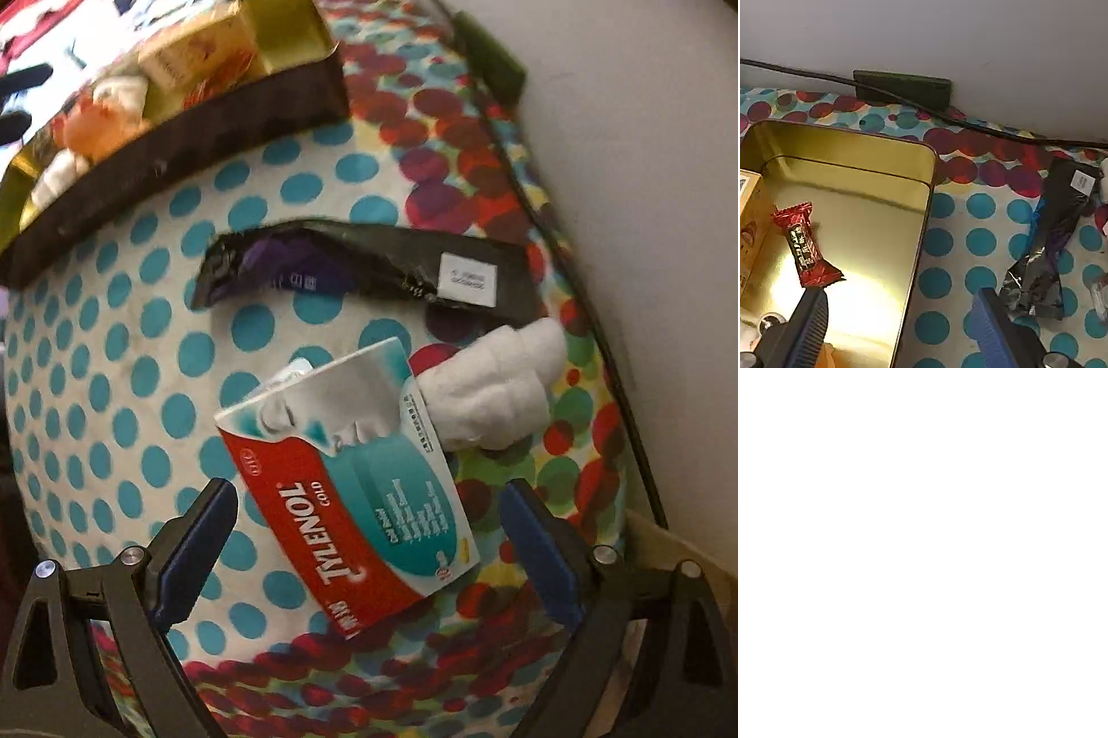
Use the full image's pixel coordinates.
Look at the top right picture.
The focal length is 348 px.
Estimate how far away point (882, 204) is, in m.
0.279
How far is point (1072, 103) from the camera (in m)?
0.299
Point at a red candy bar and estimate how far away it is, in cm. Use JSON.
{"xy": [806, 246], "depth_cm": 24.8}
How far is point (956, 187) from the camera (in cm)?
29.2
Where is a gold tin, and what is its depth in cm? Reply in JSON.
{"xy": [848, 150], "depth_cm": 27.3}
